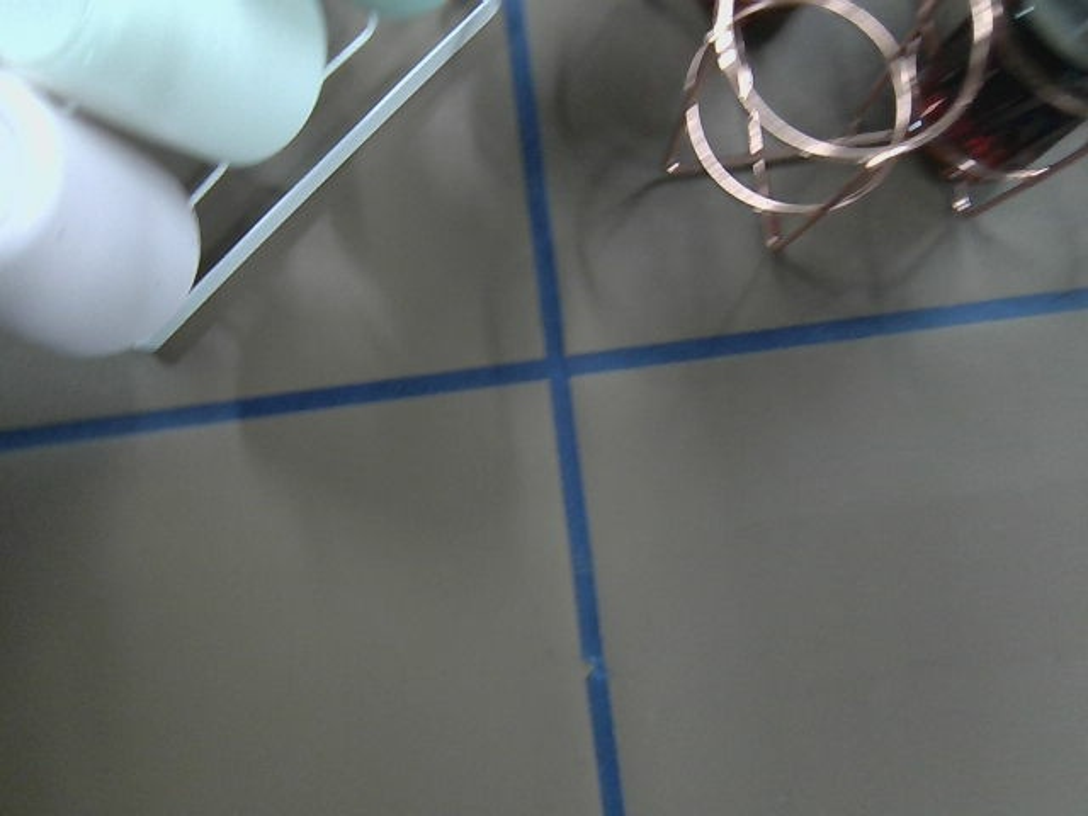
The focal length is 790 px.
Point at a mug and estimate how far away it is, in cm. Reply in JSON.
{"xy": [99, 233], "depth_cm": 23.2}
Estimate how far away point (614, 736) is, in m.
0.36
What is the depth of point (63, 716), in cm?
35.8
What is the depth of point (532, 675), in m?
0.36
